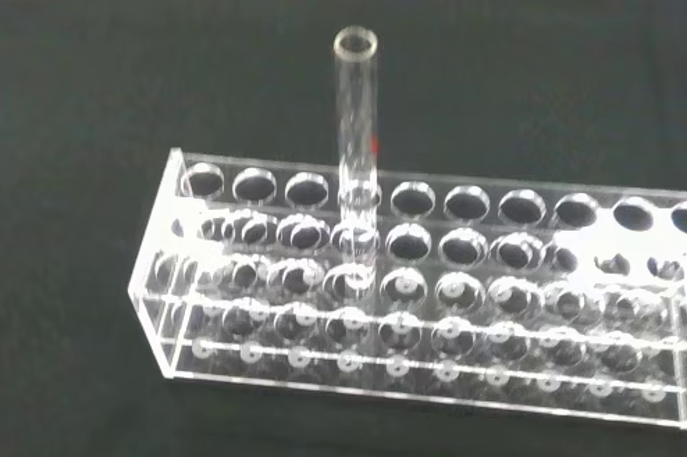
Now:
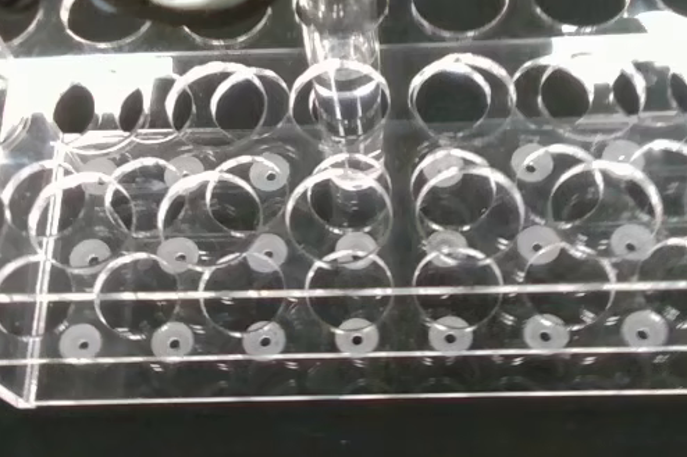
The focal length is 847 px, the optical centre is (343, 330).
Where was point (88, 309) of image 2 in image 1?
[208, 329]
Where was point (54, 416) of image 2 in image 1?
[182, 382]
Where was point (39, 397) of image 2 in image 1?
[177, 369]
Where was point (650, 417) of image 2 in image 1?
[497, 420]
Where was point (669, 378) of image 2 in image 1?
[511, 401]
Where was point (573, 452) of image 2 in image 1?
[455, 432]
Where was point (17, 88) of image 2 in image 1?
[199, 213]
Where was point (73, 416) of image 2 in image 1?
[192, 383]
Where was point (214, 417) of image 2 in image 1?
[268, 393]
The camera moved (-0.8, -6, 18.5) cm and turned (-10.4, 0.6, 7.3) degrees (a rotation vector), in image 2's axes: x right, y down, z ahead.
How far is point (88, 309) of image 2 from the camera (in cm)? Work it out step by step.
In image 1: (208, 329)
Lens distortion: small
With the camera's turn undone = (208, 329) rotated by (10.4, -0.6, -7.3) degrees = (188, 192)
Parallax in y = 192 - 309 = -117 px
Pixels from centre = 192 - 330 = -138 px
Depth = (focal length * move down - pixels from centre * move ahead) / parallax = (847 * (-6) - (-138) * 18.5) / (-117) = (-5082 - (-2553)) / (-117) = -2529 / (-117) = 21.6 cm
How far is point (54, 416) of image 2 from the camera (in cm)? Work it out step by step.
In image 1: (182, 382)
Lens distortion: small
With the camera's turn undone = (182, 382) rotated by (10.4, -0.6, -7.3) degrees = (170, 249)
Parallax in y = 249 - 416 = -167 px
Pixels from centre = 249 - 330 = -81 px
Depth = (focal length * move down - pixels from centre * move ahead) / parallax = (847 * (-6) - (-81) * 18.5) / (-167) = (-5082 - (-1498.5)) / (-167) = -3583.5 / (-167) = 21.5 cm
